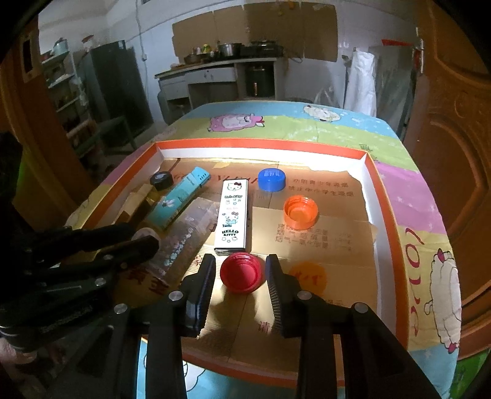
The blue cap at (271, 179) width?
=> 1.2 inches
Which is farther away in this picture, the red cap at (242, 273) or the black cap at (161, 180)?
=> the black cap
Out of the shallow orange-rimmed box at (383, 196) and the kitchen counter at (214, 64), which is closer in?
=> the shallow orange-rimmed box
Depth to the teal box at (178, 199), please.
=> 7.2 inches
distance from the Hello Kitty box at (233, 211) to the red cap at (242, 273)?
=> 2.1 inches
